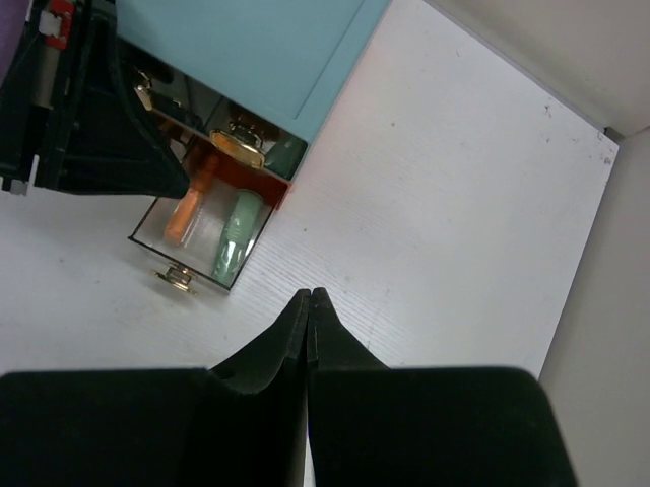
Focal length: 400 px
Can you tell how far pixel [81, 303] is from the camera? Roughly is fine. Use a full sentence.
In camera coordinates, pixel [81, 303] has a depth of 32 centimeters.
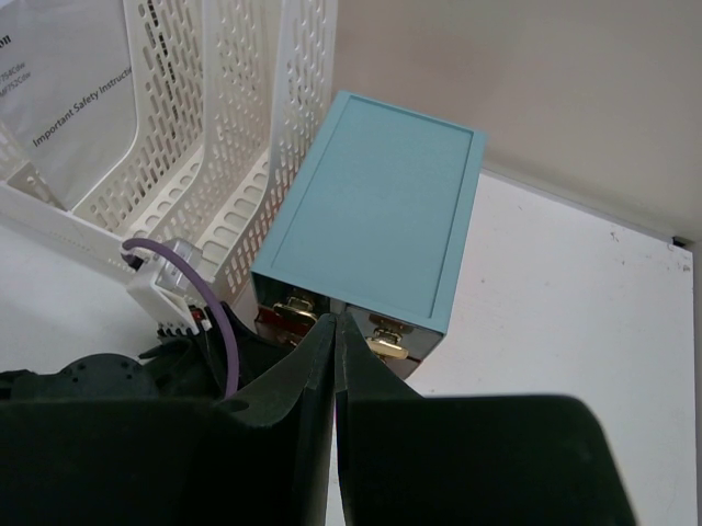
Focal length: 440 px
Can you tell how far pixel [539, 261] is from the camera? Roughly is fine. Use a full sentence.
In camera coordinates, pixel [539, 261] has a depth of 55 centimeters.
